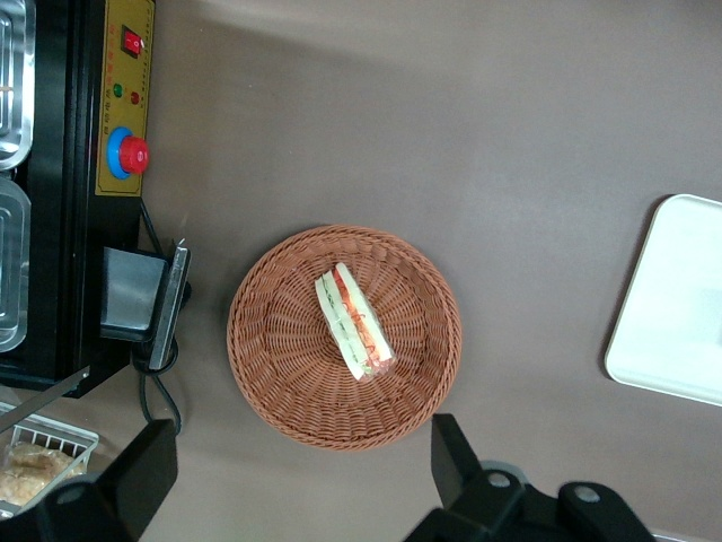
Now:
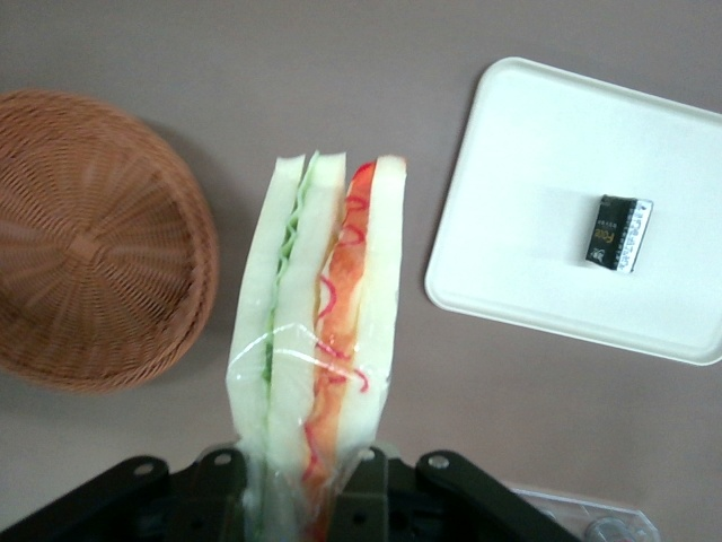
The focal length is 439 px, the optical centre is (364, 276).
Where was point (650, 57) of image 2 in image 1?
out of view
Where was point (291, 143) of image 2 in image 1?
[506, 256]
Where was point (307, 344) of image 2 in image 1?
out of view
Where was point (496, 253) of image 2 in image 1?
[662, 339]
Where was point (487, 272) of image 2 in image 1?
[655, 354]
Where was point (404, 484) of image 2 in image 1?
on the gripper
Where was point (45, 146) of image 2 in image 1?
[324, 258]
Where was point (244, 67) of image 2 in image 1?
[476, 199]
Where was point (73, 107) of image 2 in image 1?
[368, 236]
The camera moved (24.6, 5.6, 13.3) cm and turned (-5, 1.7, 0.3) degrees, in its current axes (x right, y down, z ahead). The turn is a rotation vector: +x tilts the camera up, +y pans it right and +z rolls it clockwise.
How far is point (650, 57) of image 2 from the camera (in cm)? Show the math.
Match in image 1: out of view, so can't triangulate
Estimated depth ≈ 43.9 cm
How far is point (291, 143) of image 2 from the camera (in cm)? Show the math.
Match in image 1: (506, 256)
Lens distortion: small
With the camera's turn undone = (506, 256) rotated by (5, -1.7, -0.3) degrees = (493, 217)
Shift in x = 493 − 291 = 202 px
Pixels from centre = 493 − 364 = 129 px
Depth = (focal length × move right − pixels from centre × move ahead) / shift = (439 × 24.6 − 129 × 13.3) / 202 = (10799.4 − 1715.7) / 202 = 9083.7 / 202 = 45.0 cm
